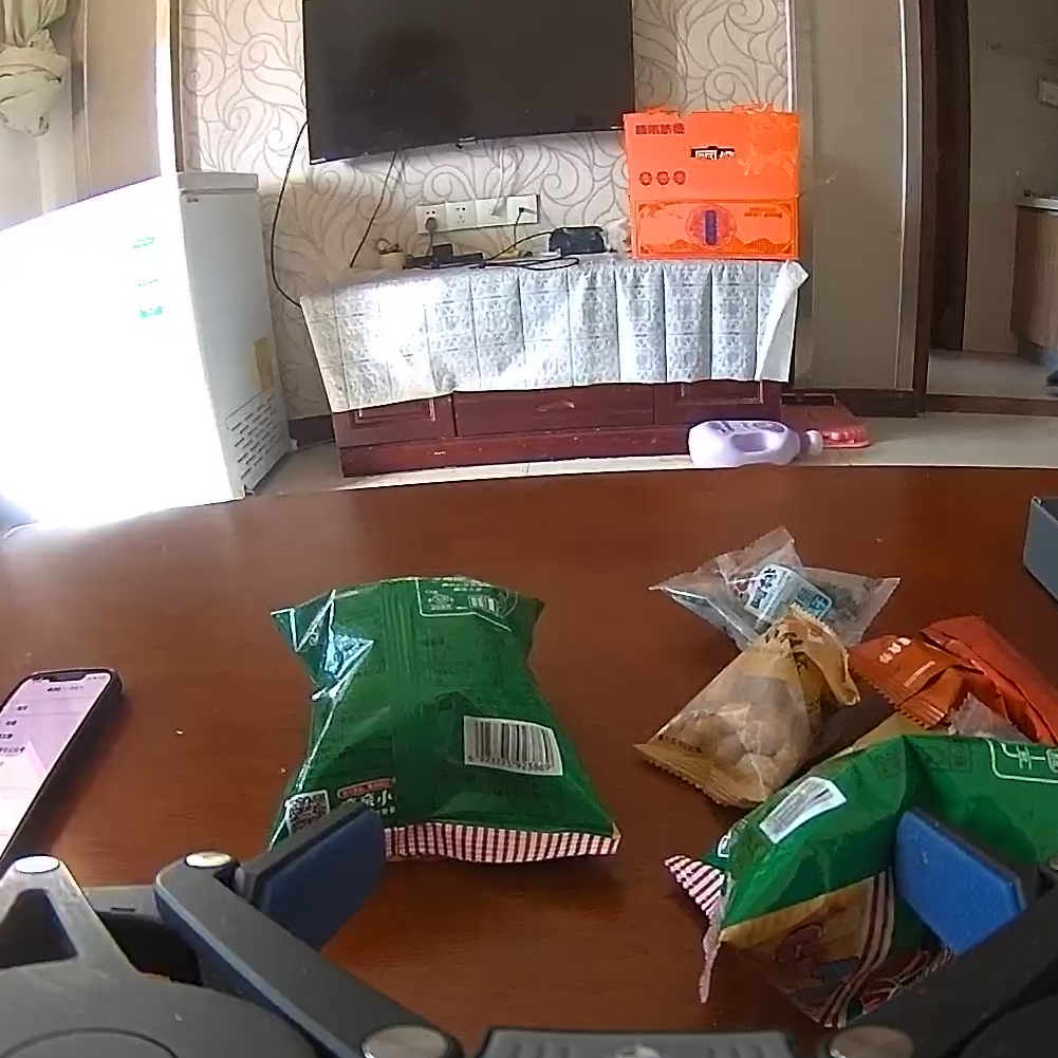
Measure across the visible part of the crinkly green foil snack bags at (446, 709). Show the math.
Actual size ≈ 10.4 cm
Edge pixels: (444, 858), (449, 576)
Size in the image = √((449 − 444)² + (858 − 576)²) = 282 px
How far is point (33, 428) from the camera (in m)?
1.567
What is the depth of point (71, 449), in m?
1.620
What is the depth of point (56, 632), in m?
0.418
